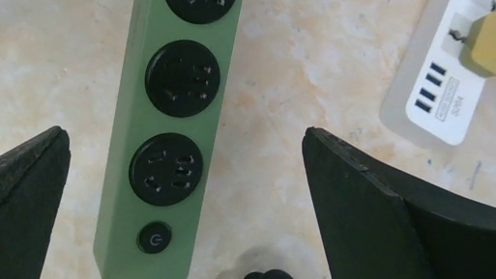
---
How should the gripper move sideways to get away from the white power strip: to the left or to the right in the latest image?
left
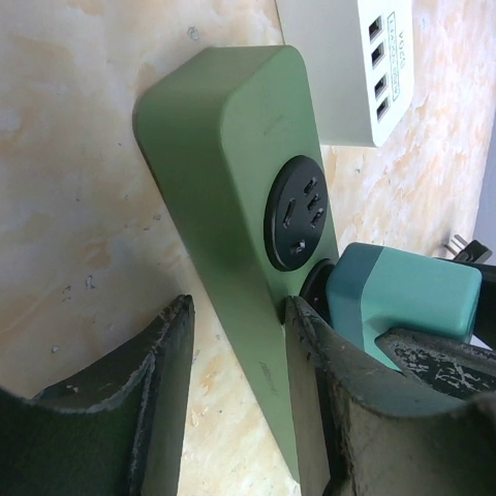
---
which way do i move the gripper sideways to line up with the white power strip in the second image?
right
